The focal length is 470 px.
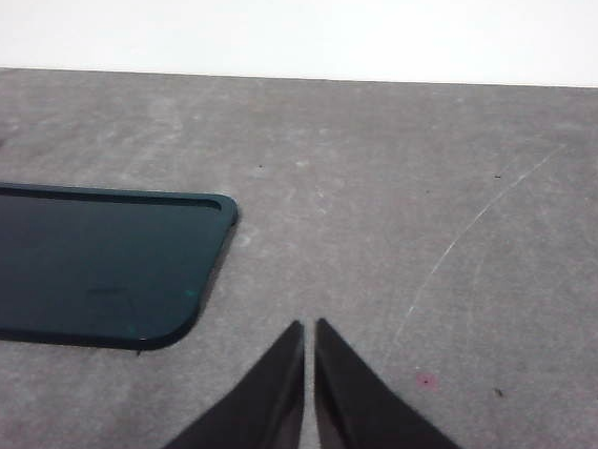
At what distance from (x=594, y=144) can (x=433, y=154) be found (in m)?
0.178

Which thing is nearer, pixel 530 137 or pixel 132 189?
pixel 132 189

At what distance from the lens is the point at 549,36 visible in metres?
0.621

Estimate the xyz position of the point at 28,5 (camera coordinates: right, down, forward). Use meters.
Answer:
(-0.382, -0.310, 0.676)

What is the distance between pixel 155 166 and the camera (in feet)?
1.502

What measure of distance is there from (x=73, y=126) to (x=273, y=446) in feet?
1.788

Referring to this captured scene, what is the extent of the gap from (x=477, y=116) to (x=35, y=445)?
0.538 metres

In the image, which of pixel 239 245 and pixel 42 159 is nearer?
pixel 239 245

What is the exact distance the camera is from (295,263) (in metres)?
0.335

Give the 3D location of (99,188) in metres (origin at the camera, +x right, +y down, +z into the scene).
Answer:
(-0.172, -0.031, 0.414)

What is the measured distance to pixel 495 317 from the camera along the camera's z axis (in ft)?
0.955

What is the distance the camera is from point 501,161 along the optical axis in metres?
0.468

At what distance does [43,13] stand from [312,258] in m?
0.598

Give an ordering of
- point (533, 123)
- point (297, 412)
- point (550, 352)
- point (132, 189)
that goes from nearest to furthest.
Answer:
point (297, 412)
point (550, 352)
point (132, 189)
point (533, 123)

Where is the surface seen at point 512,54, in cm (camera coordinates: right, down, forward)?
(28.9, -23.1, 63.9)

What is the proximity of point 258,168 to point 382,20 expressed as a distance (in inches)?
12.60

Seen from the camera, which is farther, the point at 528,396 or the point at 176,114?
the point at 176,114

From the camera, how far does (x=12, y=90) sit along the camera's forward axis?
0.641m

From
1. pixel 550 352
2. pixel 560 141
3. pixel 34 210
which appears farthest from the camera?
pixel 560 141

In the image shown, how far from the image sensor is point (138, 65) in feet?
2.310

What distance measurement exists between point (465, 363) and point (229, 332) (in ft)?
0.442

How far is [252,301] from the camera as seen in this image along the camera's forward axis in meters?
0.303

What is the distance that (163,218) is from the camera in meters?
0.378
